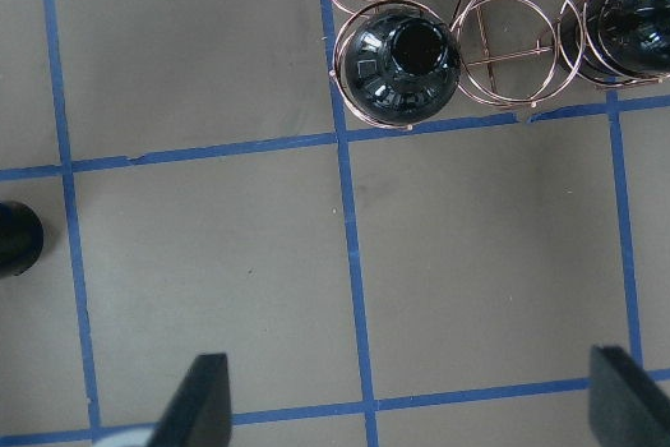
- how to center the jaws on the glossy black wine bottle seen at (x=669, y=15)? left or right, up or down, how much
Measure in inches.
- 6.5 inches to the right, then 4.5 inches up.
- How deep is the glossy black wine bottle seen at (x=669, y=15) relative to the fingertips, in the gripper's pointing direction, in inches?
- Approximately 7.5 inches.
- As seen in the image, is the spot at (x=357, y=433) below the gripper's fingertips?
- Yes.
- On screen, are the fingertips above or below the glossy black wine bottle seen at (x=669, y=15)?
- Below.
